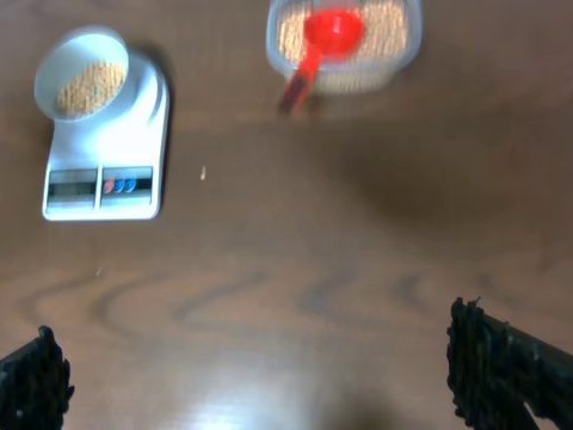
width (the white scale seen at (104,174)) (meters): 0.142
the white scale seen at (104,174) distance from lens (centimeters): 47.2
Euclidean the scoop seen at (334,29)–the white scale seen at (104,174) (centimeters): 31.4
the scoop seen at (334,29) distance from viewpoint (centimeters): 41.9
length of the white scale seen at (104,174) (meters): 0.225
